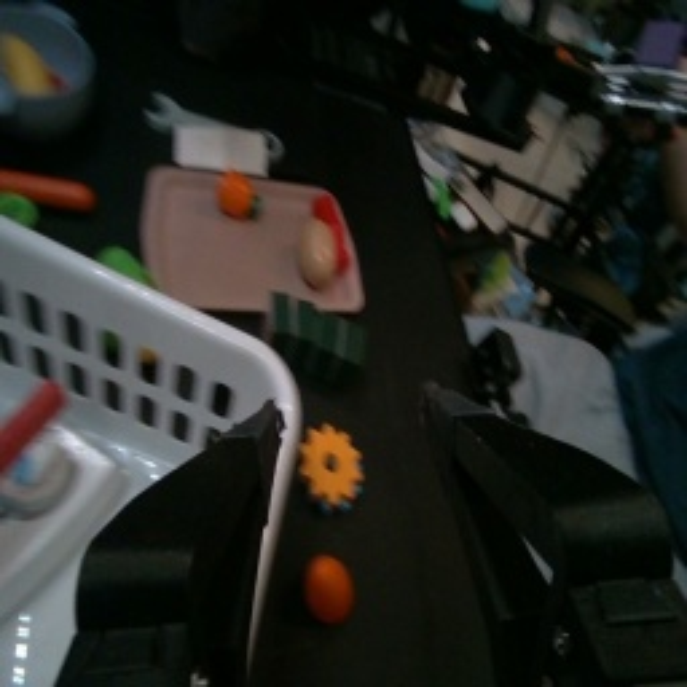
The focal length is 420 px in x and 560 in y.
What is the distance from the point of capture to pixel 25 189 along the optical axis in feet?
1.21

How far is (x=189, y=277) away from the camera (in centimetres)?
38.5

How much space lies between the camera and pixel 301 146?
0.53 metres

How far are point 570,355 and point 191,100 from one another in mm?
616

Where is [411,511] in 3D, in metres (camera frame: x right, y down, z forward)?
(0.055, 0.101, 0.345)

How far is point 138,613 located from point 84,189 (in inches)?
15.78

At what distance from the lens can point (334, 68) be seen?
0.63 m

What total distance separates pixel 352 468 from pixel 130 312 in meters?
0.18

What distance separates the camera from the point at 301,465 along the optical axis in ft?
1.10

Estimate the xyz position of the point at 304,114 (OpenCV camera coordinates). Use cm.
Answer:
(-5.3, -23.2, 55.8)

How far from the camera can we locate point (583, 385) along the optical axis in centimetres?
64.9

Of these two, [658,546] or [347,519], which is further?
[347,519]

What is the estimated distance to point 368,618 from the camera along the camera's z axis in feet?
0.98

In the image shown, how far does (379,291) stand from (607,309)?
1.477 ft

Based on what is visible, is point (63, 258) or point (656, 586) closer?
point (656, 586)

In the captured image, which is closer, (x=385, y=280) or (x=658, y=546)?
(x=658, y=546)

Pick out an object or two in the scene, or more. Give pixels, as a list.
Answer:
- white basket (135, 363)

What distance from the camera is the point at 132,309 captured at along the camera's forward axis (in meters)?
0.26
